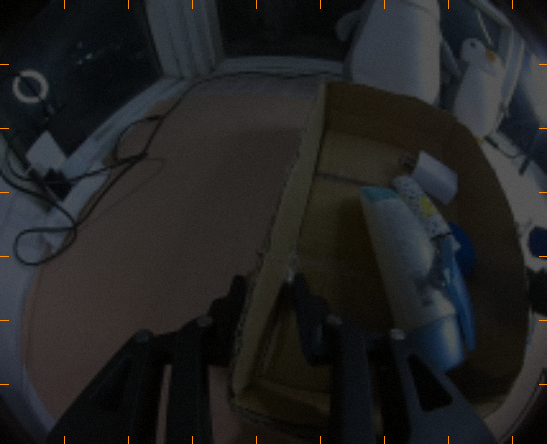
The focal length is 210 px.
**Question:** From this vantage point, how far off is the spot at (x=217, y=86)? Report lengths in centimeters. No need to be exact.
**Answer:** ~33 cm

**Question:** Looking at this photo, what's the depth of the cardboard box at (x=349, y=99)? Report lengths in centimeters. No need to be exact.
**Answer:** ~18 cm

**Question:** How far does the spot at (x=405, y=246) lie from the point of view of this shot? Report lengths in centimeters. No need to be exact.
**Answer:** ~11 cm

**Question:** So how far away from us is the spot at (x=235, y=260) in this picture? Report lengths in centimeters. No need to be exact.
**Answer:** ~14 cm

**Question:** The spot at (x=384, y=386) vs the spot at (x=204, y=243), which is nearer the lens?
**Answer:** the spot at (x=384, y=386)

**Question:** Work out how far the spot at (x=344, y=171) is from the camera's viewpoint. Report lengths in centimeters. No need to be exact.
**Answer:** ~17 cm

